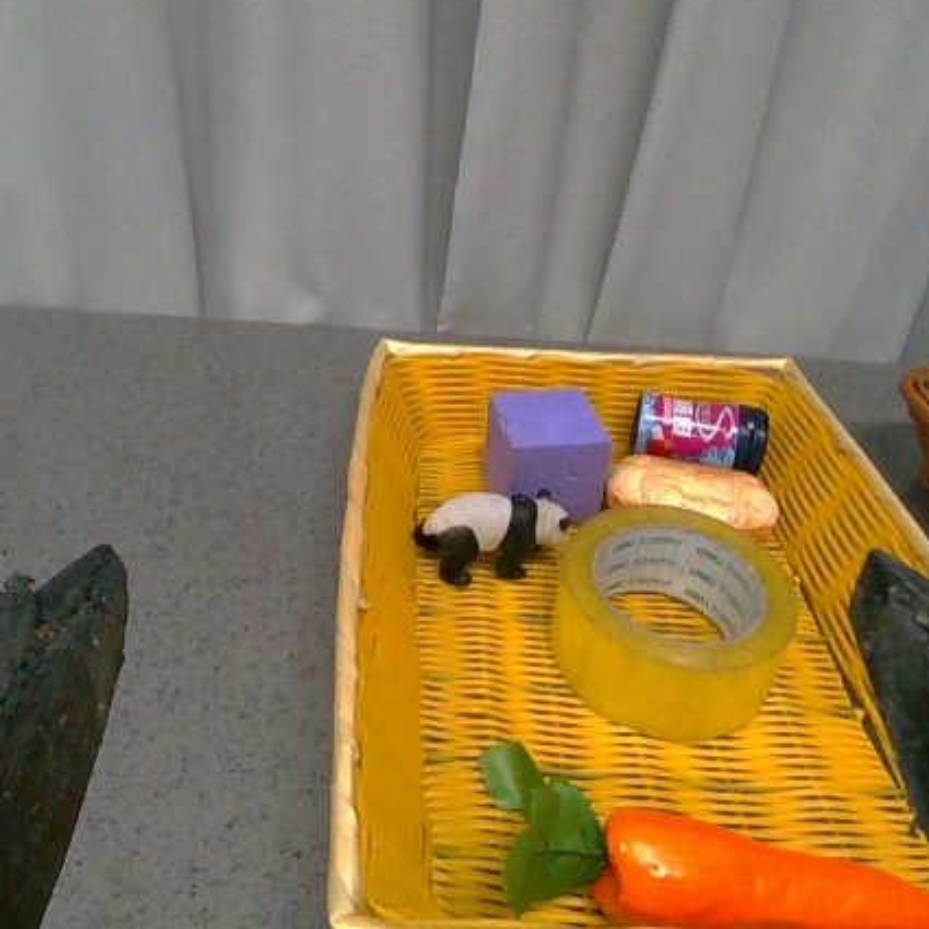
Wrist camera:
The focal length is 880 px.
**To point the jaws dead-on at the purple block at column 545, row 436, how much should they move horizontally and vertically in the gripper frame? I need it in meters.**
It's 0.072 m right and 0.187 m down in the gripper's frame.

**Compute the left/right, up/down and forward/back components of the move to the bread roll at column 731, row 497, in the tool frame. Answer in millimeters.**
Measured from the fingertips in the end effector's frame, the bread roll at column 731, row 497 lies 173 mm right, 212 mm down and 316 mm forward.

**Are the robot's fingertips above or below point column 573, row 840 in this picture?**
In the picture, the robot's fingertips are above point column 573, row 840.

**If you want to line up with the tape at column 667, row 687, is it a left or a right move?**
Right, as far as I can tell.

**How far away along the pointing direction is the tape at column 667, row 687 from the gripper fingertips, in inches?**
I'd say 7.6 in.

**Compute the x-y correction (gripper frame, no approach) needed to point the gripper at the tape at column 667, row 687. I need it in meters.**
To line the gripper up with the tape at column 667, row 687 in its own frame, it should move 0.108 m right and 0.228 m down.

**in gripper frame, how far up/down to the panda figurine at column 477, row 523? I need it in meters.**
Move 0.214 m down.

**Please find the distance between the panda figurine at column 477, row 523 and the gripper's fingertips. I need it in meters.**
The panda figurine at column 477, row 523 is 0.366 m away.

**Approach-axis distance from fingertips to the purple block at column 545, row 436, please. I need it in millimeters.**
That'd be 341 mm.

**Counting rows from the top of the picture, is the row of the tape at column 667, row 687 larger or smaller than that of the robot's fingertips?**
The row number is larger for the tape at column 667, row 687.

